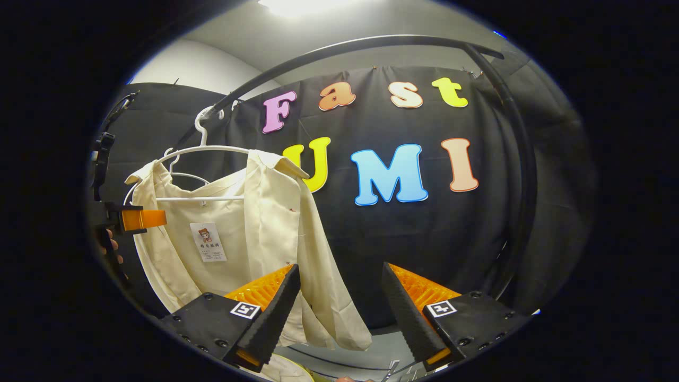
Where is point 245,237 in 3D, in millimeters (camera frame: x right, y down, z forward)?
(-169, 84, 255)

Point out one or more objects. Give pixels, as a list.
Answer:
- rail [339, 47]

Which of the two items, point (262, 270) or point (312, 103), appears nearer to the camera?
point (262, 270)

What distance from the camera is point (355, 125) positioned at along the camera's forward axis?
31.03 inches

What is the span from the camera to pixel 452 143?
2.121 feet

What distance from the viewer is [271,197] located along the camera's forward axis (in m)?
0.232

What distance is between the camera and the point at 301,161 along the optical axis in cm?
86.7

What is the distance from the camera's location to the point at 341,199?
31.61 inches

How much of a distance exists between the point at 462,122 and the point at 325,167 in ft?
2.530

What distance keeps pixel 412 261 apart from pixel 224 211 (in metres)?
0.799

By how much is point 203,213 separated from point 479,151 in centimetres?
104.0

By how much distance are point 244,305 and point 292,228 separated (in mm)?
176

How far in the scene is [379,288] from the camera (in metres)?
0.763

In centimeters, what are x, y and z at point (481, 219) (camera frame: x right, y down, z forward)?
(68.7, 13.5, 61.2)

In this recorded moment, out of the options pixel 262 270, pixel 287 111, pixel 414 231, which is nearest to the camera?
pixel 262 270

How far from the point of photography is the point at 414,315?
6.3 centimetres

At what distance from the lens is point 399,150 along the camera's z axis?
725mm

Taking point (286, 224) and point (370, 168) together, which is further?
point (370, 168)
